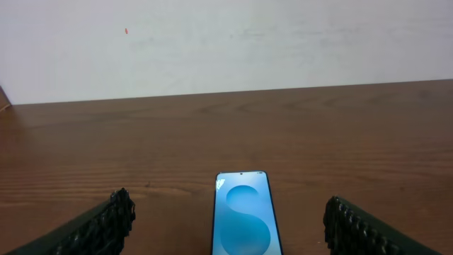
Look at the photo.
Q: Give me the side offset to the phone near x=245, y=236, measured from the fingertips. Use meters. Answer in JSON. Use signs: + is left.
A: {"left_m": -0.020}
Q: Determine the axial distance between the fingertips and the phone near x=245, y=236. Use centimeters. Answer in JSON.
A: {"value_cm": 10.3}
